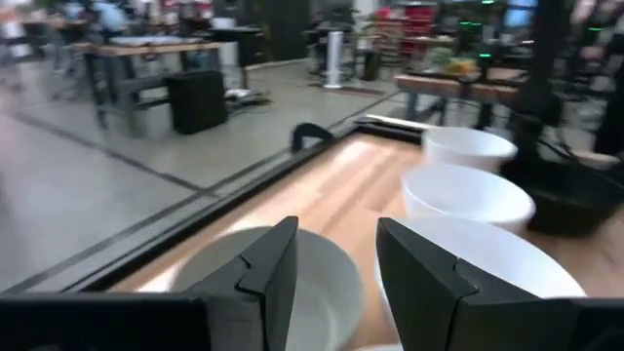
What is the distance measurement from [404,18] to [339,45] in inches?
39.99

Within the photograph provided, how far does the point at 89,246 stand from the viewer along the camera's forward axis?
1.720 m

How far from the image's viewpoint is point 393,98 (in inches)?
181.73

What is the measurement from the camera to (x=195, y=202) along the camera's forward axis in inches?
85.48

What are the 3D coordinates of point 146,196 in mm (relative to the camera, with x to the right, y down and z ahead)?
(-1183, 128, 2220)

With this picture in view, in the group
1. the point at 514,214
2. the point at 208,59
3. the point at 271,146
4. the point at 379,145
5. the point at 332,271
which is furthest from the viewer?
the point at 208,59

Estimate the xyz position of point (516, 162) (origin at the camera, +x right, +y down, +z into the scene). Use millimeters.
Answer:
(344, -27, 533)

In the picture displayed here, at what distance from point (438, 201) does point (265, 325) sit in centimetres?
48.6

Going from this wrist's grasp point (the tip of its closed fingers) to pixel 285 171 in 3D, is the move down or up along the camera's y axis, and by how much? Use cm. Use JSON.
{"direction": "up", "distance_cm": 3.2}

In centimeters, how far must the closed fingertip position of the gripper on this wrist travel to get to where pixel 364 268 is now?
27.0

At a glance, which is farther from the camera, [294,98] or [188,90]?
[294,98]

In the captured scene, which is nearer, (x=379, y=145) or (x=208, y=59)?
(x=379, y=145)

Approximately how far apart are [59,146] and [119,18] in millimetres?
1558

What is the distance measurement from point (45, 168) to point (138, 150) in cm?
70.5

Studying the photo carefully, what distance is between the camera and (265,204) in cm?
48.4

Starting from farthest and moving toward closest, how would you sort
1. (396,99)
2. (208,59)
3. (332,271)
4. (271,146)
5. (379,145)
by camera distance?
(396,99), (208,59), (271,146), (379,145), (332,271)

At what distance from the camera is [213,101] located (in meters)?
3.482

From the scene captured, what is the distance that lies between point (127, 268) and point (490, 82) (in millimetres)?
1666

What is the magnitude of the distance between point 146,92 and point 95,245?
2.438 meters

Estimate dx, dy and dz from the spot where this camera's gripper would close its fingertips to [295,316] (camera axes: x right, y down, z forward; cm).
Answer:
(-2.7, 11.1, 18.8)

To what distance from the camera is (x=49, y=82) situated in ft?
13.003

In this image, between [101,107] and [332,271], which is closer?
[332,271]

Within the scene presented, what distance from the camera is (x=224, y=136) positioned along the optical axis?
11.125 feet

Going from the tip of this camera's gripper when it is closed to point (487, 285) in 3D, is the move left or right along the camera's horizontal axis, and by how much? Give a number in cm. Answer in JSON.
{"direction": "right", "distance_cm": 2.4}

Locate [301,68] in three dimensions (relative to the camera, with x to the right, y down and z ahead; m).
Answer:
(-0.223, -1.974, 5.677)

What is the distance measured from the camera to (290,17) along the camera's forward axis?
5.049 m

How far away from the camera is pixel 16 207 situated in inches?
80.56
